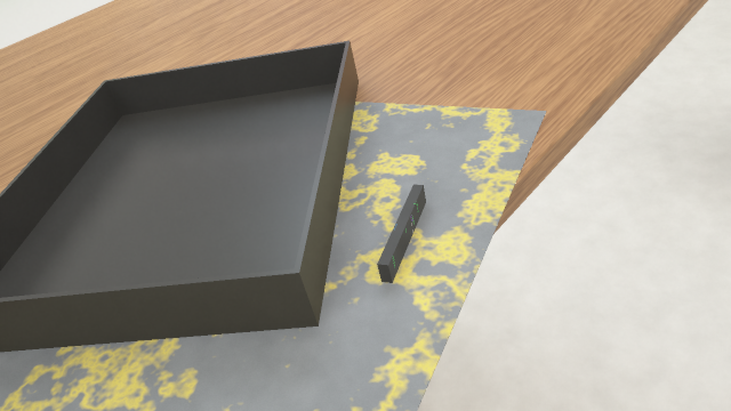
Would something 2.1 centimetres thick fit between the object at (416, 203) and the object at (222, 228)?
Yes
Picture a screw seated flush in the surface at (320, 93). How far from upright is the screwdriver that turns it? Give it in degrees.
0
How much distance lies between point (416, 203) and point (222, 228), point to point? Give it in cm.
16.7
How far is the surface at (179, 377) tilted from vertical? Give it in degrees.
90
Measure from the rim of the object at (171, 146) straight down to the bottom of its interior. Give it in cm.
4.6
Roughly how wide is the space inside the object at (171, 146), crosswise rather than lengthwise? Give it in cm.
29.1
